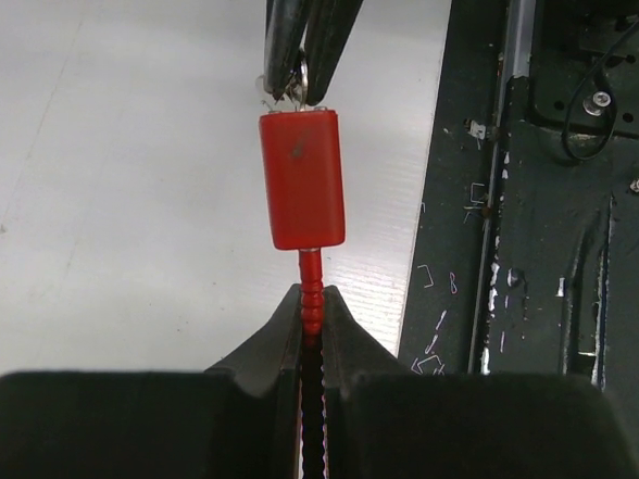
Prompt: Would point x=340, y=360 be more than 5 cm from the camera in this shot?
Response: Yes

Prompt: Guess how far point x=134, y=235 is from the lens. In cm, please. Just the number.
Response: 24.4

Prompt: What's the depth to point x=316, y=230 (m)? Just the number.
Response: 0.096

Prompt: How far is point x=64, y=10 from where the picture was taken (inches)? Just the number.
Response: 11.1

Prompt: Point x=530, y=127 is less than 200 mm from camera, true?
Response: No

